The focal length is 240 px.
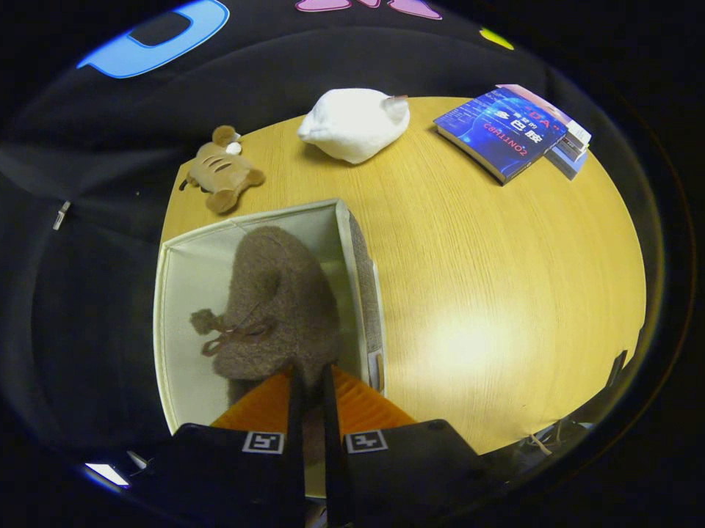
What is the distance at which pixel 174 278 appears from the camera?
184 mm

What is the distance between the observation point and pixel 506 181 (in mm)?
301

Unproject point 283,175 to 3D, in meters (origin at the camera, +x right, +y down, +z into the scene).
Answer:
(-0.123, -0.191, 0.407)

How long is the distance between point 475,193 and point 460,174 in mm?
44

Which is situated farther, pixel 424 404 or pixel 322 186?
pixel 322 186

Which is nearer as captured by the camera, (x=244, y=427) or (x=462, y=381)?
(x=244, y=427)

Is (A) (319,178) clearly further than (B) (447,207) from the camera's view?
Yes

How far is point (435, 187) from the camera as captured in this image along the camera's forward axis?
33.9 centimetres

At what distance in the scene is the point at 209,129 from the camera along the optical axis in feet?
1.469

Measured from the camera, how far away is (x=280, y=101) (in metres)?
0.428

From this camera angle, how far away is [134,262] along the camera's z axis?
1.861ft

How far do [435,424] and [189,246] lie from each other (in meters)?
0.243

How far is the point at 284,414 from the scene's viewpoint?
8.0 centimetres

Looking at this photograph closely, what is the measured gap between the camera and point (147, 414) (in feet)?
1.401

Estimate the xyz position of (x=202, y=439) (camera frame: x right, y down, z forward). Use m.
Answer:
(-0.047, 0.069, 0.047)

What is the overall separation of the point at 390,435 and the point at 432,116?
0.557 m

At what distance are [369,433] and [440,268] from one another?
271 millimetres
